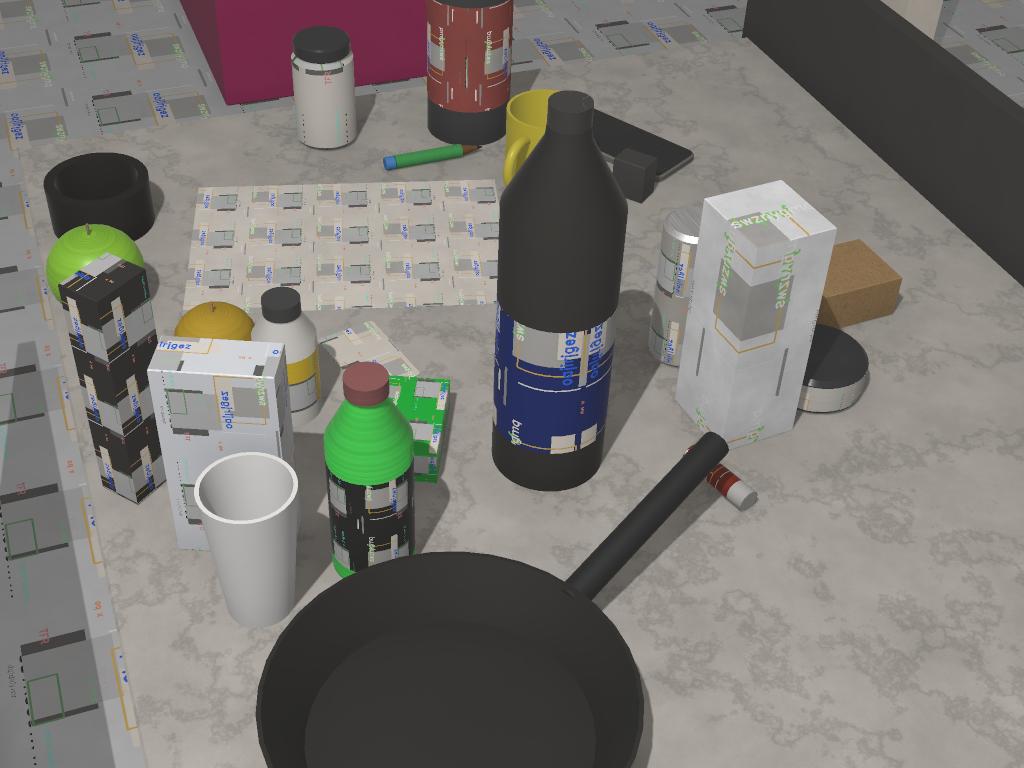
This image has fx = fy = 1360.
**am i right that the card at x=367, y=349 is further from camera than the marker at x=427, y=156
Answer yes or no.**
No.

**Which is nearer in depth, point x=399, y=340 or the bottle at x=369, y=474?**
The bottle at x=369, y=474.

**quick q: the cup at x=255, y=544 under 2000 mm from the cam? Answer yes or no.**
Yes.

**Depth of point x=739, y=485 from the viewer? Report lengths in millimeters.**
1036 mm.

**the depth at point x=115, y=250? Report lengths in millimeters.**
1157 mm.

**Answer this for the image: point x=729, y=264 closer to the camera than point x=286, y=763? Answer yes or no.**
No.

